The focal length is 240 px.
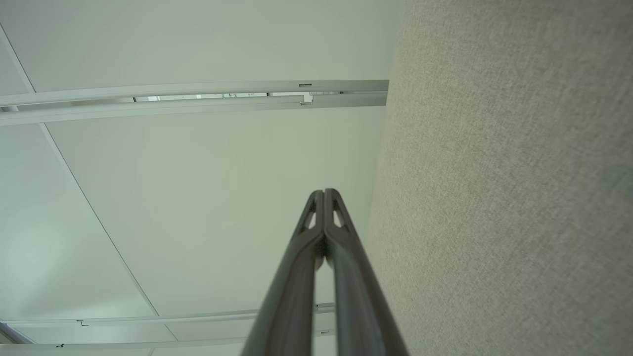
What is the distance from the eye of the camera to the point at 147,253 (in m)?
0.921

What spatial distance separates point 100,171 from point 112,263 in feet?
1.375

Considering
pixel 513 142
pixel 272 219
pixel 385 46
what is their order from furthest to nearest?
1. pixel 272 219
2. pixel 385 46
3. pixel 513 142

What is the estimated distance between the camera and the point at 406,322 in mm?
316

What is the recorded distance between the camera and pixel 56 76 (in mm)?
601

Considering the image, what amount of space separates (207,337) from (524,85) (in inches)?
58.80

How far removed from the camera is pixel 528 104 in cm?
13.1

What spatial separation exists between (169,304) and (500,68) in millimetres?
1360

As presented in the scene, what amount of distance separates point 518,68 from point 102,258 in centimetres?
127.8

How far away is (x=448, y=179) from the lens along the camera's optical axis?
8.14 inches

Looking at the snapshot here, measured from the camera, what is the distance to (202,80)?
63.6 cm

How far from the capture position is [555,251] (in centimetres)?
12.1

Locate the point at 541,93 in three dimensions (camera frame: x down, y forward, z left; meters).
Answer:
(-0.044, 0.123, -0.120)

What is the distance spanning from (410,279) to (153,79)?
73.8cm

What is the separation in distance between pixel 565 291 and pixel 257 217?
0.826 metres

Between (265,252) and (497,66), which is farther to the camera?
(265,252)

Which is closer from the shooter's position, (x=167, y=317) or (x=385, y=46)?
(x=385, y=46)

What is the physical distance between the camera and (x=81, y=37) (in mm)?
566

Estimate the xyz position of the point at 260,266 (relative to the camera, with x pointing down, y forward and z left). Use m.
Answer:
(0.362, 0.992, 0.221)

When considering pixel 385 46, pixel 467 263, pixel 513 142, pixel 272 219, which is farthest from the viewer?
pixel 272 219

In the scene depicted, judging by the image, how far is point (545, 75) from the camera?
0.121 metres

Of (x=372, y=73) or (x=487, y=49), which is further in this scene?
(x=372, y=73)

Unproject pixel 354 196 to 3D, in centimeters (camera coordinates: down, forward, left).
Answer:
(6.4, 84.6, -13.7)
